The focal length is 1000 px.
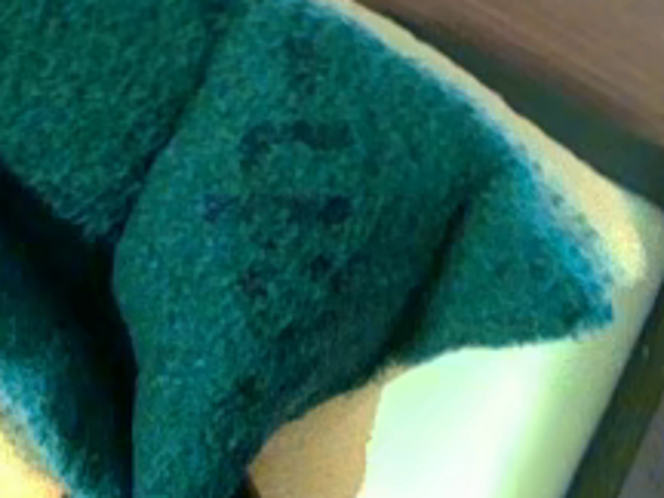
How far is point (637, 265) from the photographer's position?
1.502 ft

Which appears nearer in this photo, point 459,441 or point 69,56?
point 69,56

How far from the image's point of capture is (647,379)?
1.470 feet

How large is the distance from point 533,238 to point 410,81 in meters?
0.017

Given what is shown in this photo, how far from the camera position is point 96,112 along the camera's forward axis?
8.4cm

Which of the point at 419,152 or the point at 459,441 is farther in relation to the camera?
the point at 459,441

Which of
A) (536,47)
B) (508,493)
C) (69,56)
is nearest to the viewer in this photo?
(69,56)

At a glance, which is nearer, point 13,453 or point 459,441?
point 13,453

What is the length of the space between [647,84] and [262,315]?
17.98 inches

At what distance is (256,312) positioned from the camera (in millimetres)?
84

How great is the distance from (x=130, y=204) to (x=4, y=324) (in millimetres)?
15

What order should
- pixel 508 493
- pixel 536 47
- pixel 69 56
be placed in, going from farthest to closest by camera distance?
pixel 536 47 → pixel 508 493 → pixel 69 56

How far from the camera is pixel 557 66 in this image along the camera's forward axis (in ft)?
1.649

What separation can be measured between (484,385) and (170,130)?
37.7 cm

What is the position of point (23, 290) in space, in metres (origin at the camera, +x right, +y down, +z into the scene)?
(-0.027, 0.004, 0.084)

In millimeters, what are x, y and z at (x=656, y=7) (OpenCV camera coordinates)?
(159, -121, 518)

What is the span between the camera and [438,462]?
43.7 centimetres

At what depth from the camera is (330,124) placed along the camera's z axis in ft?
0.281

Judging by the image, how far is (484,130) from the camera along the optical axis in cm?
9.1

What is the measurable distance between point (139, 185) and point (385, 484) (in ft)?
1.188

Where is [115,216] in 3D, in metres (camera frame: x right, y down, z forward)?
(-0.019, -0.003, 0.086)

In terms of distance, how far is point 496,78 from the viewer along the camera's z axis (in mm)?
490
